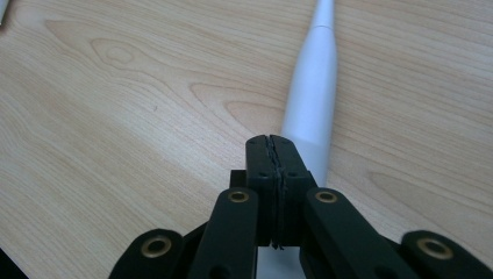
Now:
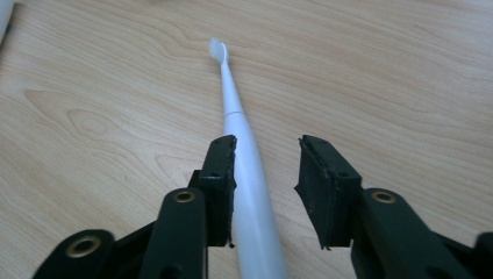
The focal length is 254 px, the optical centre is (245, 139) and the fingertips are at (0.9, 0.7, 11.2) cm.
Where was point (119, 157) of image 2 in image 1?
[148, 86]
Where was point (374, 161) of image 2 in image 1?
[459, 87]
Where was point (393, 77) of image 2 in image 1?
out of view
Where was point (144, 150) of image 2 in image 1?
[177, 78]
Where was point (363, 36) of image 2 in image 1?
out of view
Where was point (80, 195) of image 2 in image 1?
[107, 126]
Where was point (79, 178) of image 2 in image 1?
[105, 108]
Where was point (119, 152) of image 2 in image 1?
[148, 81]
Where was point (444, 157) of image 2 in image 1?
out of view
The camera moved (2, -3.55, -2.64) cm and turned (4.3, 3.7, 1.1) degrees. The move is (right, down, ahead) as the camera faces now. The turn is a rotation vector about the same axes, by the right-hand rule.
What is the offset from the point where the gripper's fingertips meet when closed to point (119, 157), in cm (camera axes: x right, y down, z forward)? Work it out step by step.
Match in image 1: (148, 86)
Lens distortion: small
With the camera's turn undone = (148, 86) rotated by (-4.3, -3.7, -1.1) degrees = (129, 107)
Parallax in y = 107 − 157 = -50 px
Pixels from centre = 107 − 139 = -32 px
Depth = (focal length × move down − pixels from centre × move ahead) ÷ parallax = (254 × (-3.55) − (-32) × (-2.64)) ÷ (-50) = (-901.7 − 84.48) ÷ (-50) = -986.18 ÷ (-50) = 19.7 cm
Right of the camera = (x − centre x) × depth ÷ focal length = (119 − 245) × 19.7 ÷ 254 = -9.8 cm
Down from the camera = (y − centre y) × depth ÷ focal length = (157 − 139) × 19.7 ÷ 254 = 1.4 cm
Offset = (right, down, depth) − fingertips = (-9.8, 1.4, 19.7) − (0.9, 0.7, 11.2) = (-10.7, 0.7, 8.5) cm
Would the fingertips close on that exact spot? no
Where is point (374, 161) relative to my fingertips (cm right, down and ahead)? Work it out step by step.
Match in image 1: (459, 87)
Lens distortion: small
With the camera's turn undone = (459, 87) rotated by (-4.3, -3.7, -1.1) degrees = (429, 105)
Parallax in y = 105 − 161 = -56 px
Pixels from centre = 105 − 139 = -34 px
Depth = (focal length × move down − pixels from centre × move ahead) ÷ parallax = (254 × (-3.55) − (-34) × (-2.64)) ÷ (-56) = (-901.7 − 89.76) ÷ (-56) = -991.46 ÷ (-56) = 17.7 cm
Right of the camera = (x − centre x) × depth ÷ focal length = (374 − 245) × 17.7 ÷ 254 = 9.0 cm
Down from the camera = (y − centre y) × depth ÷ focal length = (161 − 139) × 17.7 ÷ 254 = 1.5 cm
Offset = (right, down, depth) − fingertips = (9.0, 1.5, 17.7) − (0.9, 0.7, 11.2) = (8.1, 0.8, 6.5) cm
Would the fingertips close on that exact spot? no
